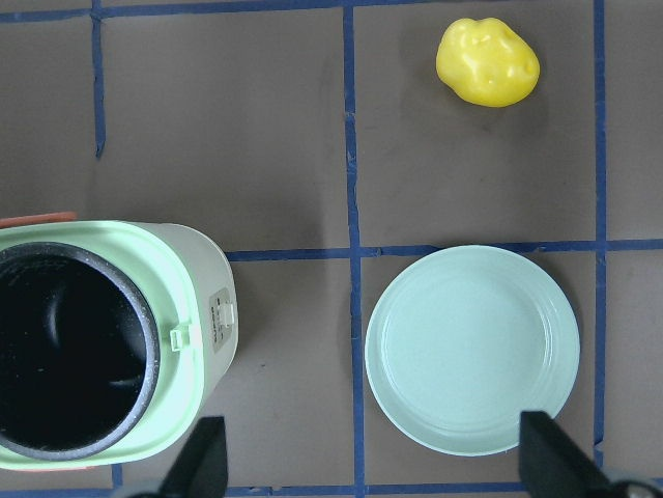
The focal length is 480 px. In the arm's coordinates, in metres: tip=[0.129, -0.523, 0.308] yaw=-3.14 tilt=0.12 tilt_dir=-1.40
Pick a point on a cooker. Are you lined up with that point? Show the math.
Cooker: at (198, 312)
Spot straight below the gripper: (353, 309)
Offset right in the picture: about -0.104 m
Offset up in the picture: about 0.019 m
Picture right, in the arm's axes = (cos(yaw), sin(yaw)) = (cos(-3.14), sin(-3.14)) = (-1.000, -0.002)
Picture up, in the arm's axes = (-sin(yaw), cos(yaw)) = (0.002, -1.000)
Move = offset right * picture right + offset up * picture up = -0.104 * (-1.000, -0.002) + 0.019 * (0.002, -1.000) = (0.104, -0.019) m
Goal = tip + move = (0.129, -0.523) + (0.104, -0.019) = (0.233, -0.542) m
Distance to move = sqrt(0.104^2 + (-0.019)^2) = 0.106 m
Lined up (within 0.02 m)? 0.106 >= 0.02, so no
